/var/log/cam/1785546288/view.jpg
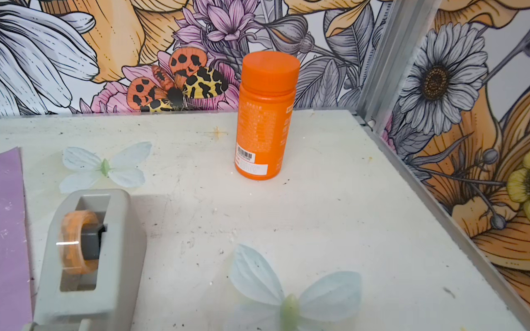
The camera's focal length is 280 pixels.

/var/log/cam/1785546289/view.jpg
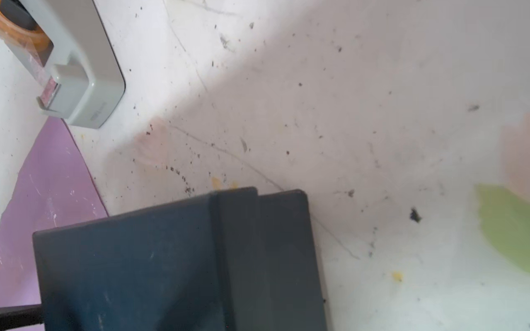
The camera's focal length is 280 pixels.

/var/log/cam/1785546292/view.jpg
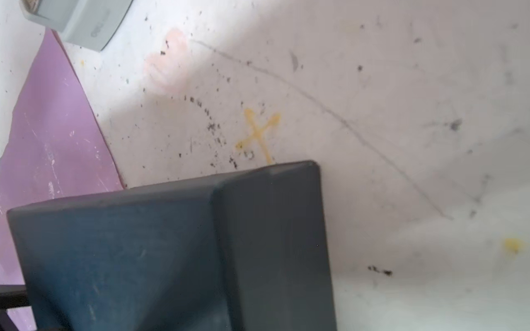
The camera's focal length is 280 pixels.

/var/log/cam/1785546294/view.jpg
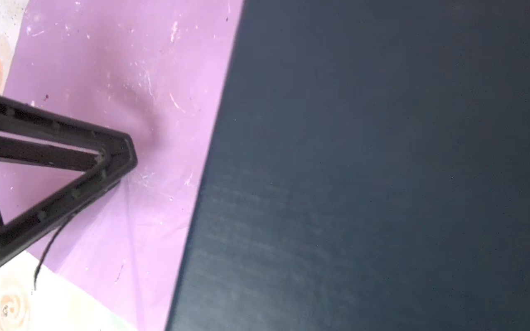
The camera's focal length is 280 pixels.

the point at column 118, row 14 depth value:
17.5 cm
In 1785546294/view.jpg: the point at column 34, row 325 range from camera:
15.3 cm
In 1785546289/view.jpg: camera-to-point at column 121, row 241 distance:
9.3 cm
